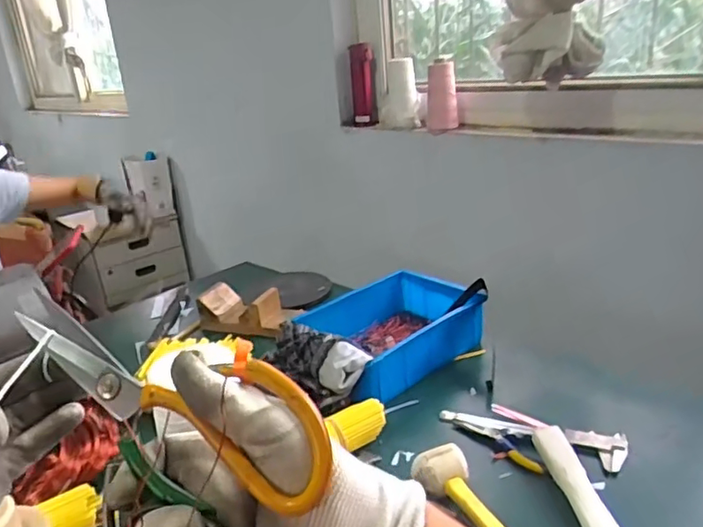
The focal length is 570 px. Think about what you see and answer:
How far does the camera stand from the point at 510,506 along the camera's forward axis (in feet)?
2.200

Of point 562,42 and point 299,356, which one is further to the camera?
point 562,42

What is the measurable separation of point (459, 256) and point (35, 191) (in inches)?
47.69

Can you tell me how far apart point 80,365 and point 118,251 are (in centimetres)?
252.7

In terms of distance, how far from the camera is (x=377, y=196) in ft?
6.745

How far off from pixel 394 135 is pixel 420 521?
67.25 inches

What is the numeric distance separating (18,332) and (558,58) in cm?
109.0

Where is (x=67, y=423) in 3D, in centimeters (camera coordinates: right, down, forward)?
(-15.5, 8.7, 31.2)

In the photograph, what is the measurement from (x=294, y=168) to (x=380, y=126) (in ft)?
2.929

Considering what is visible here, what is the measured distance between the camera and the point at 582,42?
1.116 m

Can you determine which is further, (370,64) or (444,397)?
(370,64)

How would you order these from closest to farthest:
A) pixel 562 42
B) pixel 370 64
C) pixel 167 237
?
pixel 562 42, pixel 370 64, pixel 167 237

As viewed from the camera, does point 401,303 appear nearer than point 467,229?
Yes

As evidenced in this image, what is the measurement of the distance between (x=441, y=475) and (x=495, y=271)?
1.206 m

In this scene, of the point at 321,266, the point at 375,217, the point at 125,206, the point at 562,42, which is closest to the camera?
the point at 562,42

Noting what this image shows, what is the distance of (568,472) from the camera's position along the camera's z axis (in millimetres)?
631

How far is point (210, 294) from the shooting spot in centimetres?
115.2

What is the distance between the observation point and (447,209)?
5.965 ft

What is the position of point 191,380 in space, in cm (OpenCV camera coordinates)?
(-7.4, 5.4, 26.4)

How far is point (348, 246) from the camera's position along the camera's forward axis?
7.423 feet

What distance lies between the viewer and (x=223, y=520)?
0.901 ft

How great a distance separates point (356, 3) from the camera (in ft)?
5.435

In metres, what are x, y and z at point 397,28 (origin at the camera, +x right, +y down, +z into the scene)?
(0.140, -0.714, 1.733)
